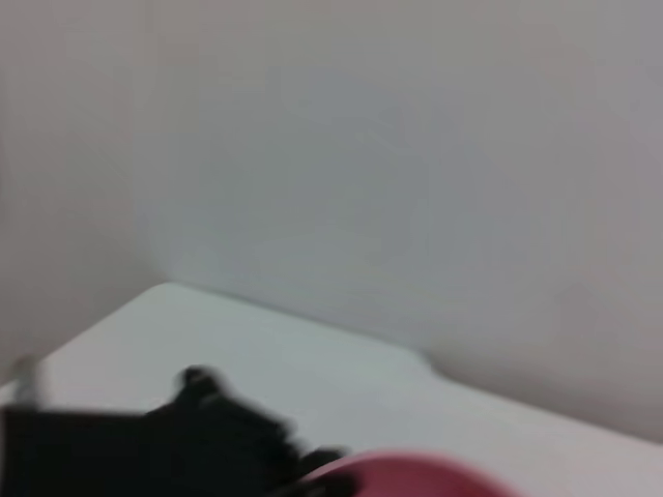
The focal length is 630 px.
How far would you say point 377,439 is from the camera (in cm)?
48.0

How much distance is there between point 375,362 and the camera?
561mm

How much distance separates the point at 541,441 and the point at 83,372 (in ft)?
1.44

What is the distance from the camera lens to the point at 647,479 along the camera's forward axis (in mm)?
425

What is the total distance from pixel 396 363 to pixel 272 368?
4.50 inches

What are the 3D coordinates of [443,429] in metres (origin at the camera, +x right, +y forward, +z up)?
(0.080, 0.479, -0.136)

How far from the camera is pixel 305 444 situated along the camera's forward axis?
48.9cm

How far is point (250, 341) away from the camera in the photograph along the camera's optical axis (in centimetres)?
62.5

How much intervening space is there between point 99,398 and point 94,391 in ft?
0.05

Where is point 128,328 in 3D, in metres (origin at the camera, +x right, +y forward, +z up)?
(-0.230, 0.693, -0.087)

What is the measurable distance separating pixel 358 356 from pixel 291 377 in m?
0.06

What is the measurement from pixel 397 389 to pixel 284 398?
0.10m

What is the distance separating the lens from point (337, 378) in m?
0.55

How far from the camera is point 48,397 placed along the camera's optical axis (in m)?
0.61

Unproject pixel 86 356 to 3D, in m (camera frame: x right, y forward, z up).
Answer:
(-0.263, 0.660, -0.111)

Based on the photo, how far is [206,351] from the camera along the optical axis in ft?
2.05

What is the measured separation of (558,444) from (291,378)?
0.23 meters

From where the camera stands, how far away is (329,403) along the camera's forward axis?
522 millimetres
